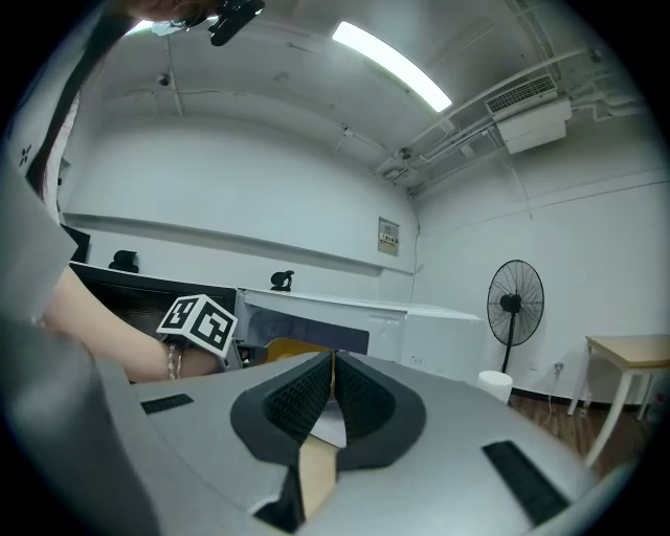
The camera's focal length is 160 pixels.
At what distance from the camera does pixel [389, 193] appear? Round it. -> 245 cm
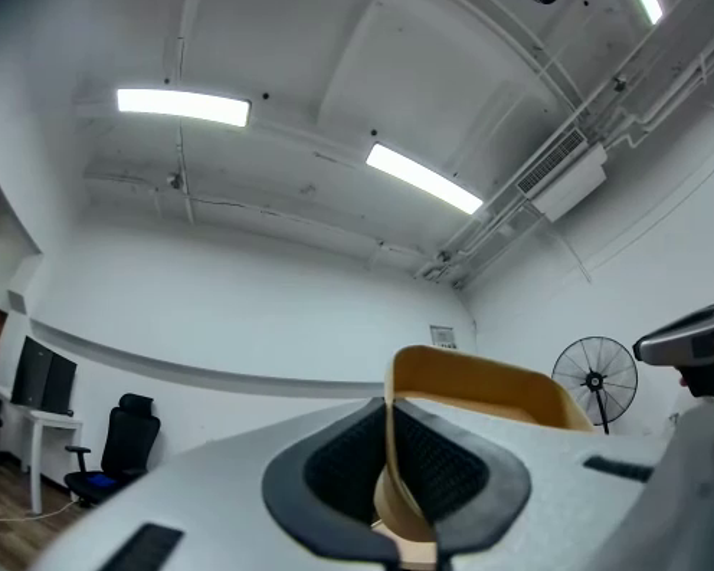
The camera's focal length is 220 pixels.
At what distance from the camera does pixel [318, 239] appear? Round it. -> 268 cm
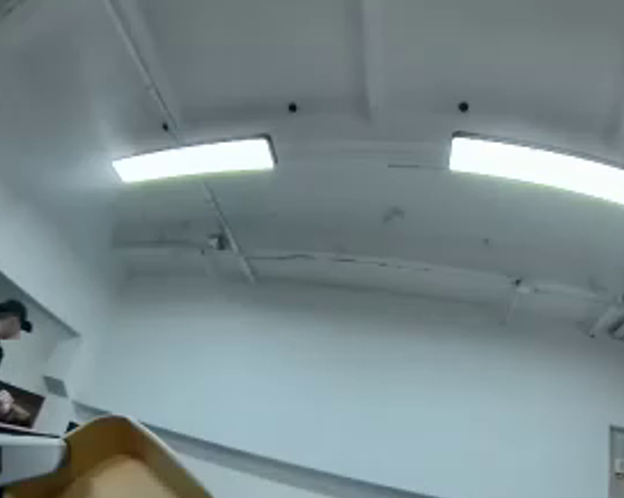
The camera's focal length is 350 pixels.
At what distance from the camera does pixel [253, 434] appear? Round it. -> 228 cm
